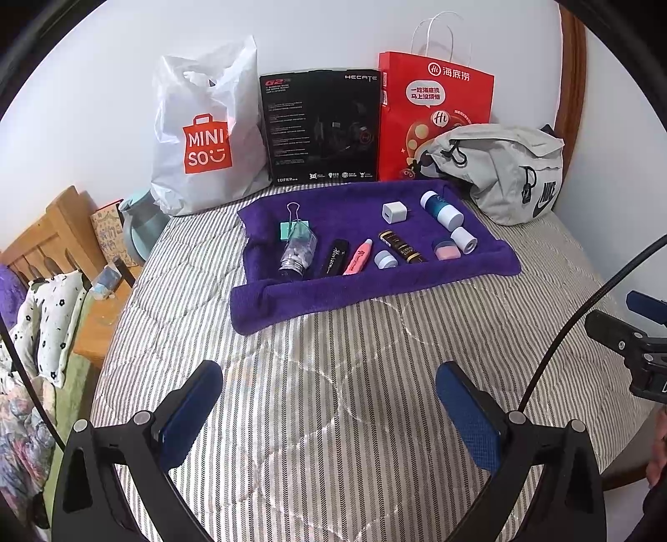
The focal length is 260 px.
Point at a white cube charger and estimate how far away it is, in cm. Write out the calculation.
Position in the image: (394, 211)
Opposite edges: (381, 214), (407, 210)
Apparent size = √((407 − 381)² + (214 − 210)²) = 26 px
Physical size ≈ 4.0 cm
Distance from the camera = focal length × physical size ÷ apparent size = 260 × 4.0 ÷ 26 = 40.0 cm
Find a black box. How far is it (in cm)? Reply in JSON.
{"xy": [323, 129], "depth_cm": 40.1}
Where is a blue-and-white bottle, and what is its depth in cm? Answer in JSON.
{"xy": [440, 209], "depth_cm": 36.2}
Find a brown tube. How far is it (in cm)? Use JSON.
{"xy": [402, 246], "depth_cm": 33.4}
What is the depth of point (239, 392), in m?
0.229
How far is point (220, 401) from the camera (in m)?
0.222
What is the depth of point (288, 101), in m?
0.354
